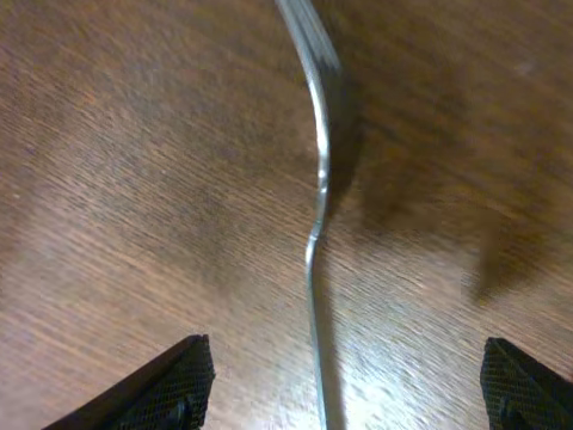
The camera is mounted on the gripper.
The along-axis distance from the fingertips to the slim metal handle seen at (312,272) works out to 2.2 centimeters.
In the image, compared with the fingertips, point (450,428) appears lower.
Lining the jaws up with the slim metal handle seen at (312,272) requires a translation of 0.9 centimeters left and 1.0 centimeters up.
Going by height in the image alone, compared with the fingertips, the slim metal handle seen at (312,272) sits higher.
